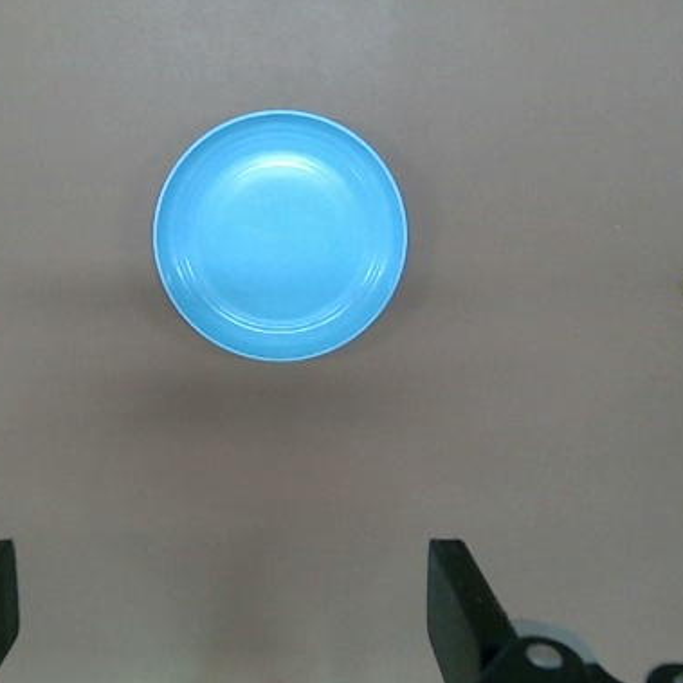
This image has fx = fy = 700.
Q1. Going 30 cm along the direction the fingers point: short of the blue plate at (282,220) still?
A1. Yes.

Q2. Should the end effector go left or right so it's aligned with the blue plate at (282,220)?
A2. Right.

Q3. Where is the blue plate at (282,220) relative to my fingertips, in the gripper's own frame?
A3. Right 2.0 cm; up 8.3 cm; forward 40.3 cm.

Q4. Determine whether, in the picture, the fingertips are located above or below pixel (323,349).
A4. Below.

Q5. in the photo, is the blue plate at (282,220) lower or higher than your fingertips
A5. Higher.

